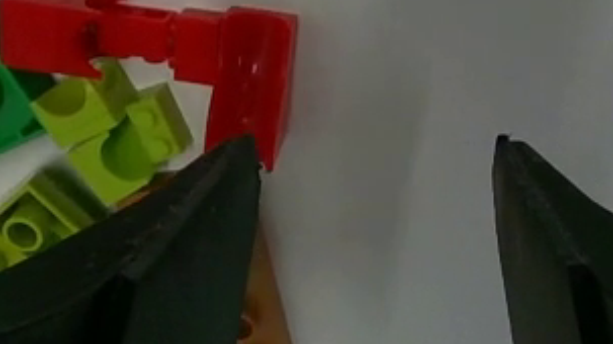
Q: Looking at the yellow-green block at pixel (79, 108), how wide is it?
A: 0.021 m
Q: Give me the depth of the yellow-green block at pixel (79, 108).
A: 0.178 m
